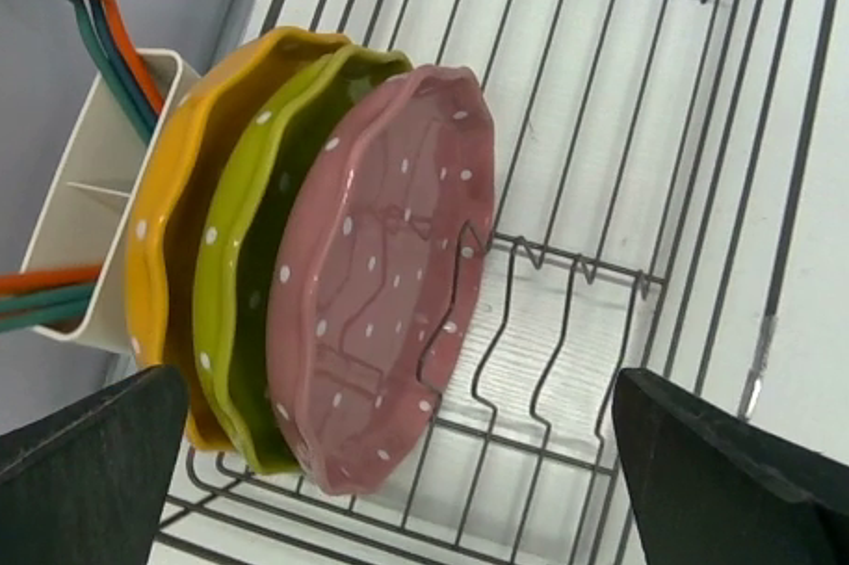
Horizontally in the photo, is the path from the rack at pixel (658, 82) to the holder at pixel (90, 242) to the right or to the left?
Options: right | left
left
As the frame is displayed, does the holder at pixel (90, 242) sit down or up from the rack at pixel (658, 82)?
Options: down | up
down
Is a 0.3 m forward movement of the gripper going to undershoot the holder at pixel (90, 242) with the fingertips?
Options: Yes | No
No
